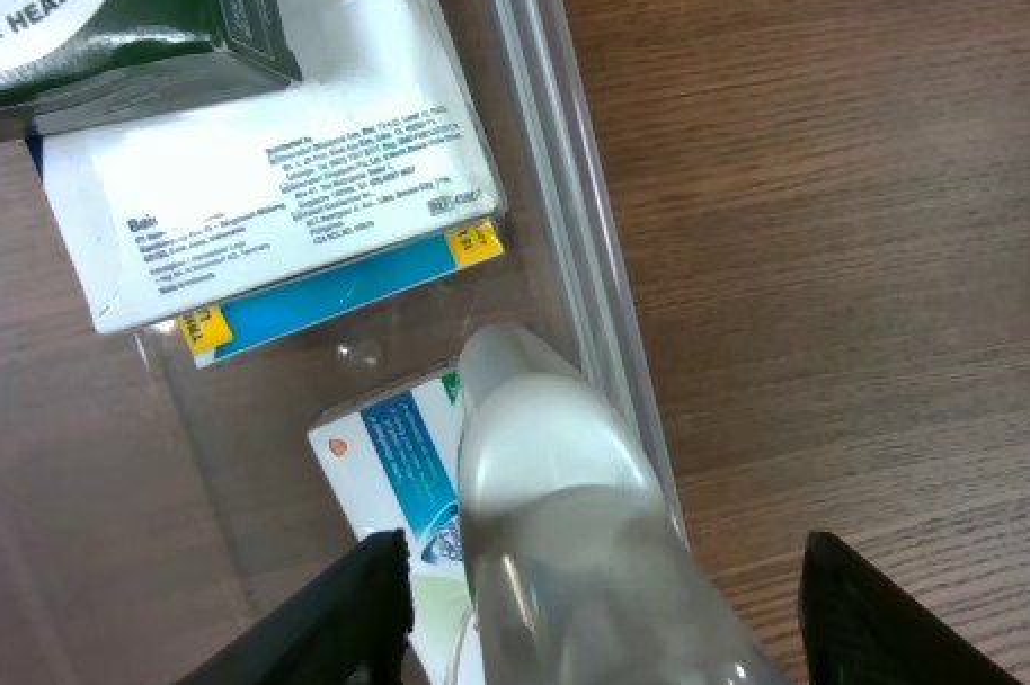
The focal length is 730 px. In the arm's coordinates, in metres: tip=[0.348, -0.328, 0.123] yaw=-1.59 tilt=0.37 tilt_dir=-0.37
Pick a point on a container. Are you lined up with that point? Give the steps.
Container: pixel (116, 514)
Spot straight below the gripper: (603, 568)
Gap right in the image ≈ -0.129 m
Gap up in the image ≈ -0.041 m, after correcting for the viewing angle (in raw pixels, the point is above the landing spot)
Image right, in the arm's axes = (cos(yaw), sin(yaw)) = (cos(-1.59), sin(-1.59)) = (-0.019, -1.000)
Image up, in the arm's axes = (-sin(yaw), cos(yaw)) = (1.000, -0.019)
Move = gap right * image right + gap up * image up = -0.129 * (-0.019, -1.000) + (-0.041) * (1.000, -0.019) = (-0.039, 0.130) m
Target = tip + move = (0.348, -0.328) + (-0.039, 0.130) = (0.309, -0.198) m
Distance to move = sqrt((-0.039)^2 + 0.130^2) = 0.136 m
Lined up (within 0.02 m)? 0.136 >= 0.02, so no
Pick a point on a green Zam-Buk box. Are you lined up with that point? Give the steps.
Green Zam-Buk box: pixel (84, 12)
Spot straight below the gripper: (603, 568)
Gap right in the image ≈ -0.072 m
Gap up in the image ≈ 0.075 m
Image right, in the arm's axes = (cos(yaw), sin(yaw)) = (cos(-1.59), sin(-1.59)) = (-0.019, -1.000)
Image up, in the arm's axes = (-sin(yaw), cos(yaw)) = (1.000, -0.019)
Move = gap right * image right + gap up * image up = -0.072 * (-0.019, -1.000) + 0.075 * (1.000, -0.019) = (0.076, 0.071) m
Target = tip + move = (0.348, -0.328) + (0.076, 0.071) = (0.424, -0.257) m
Distance to move = sqrt(0.076^2 + 0.071^2) = 0.104 m
Lined up (within 0.02 m)? 0.104 >= 0.02, so no
